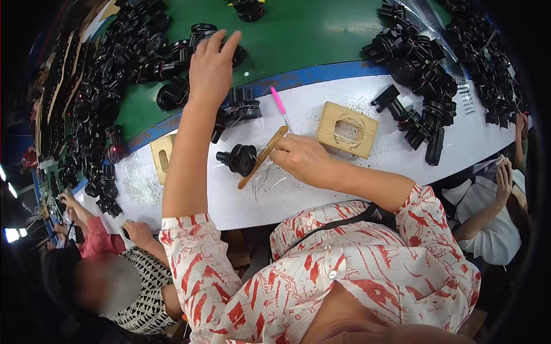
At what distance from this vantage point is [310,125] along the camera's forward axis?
1.181ft

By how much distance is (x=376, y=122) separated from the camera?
11.98 inches

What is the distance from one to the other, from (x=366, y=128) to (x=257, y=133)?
236mm

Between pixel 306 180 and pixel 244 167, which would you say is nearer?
pixel 306 180

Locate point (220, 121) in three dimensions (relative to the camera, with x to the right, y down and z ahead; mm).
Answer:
(-102, -111, 341)

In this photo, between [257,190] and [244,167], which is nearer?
[244,167]

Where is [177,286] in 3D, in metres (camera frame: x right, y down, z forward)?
(-0.129, 0.155, 0.185)

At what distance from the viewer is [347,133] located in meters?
0.352

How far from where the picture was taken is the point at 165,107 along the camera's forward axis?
0.370 m

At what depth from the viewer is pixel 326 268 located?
16.9cm

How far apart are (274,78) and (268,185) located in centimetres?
24.4

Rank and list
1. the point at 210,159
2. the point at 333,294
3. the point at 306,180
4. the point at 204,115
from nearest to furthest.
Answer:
1. the point at 333,294
2. the point at 204,115
3. the point at 306,180
4. the point at 210,159

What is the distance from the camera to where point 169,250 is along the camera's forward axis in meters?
0.212

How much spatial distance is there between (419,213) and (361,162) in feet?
0.593

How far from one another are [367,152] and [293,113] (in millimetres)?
175

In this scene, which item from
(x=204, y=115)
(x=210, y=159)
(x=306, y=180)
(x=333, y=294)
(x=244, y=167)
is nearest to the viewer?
(x=333, y=294)

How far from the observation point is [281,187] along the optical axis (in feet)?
1.332

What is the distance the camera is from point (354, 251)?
0.177 meters

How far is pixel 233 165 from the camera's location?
13.49 inches

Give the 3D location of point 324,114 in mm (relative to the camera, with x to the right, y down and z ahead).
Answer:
(104, -116, 315)

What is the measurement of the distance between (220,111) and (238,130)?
0.060 meters

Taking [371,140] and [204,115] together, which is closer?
[204,115]

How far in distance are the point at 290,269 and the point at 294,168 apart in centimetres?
15.9
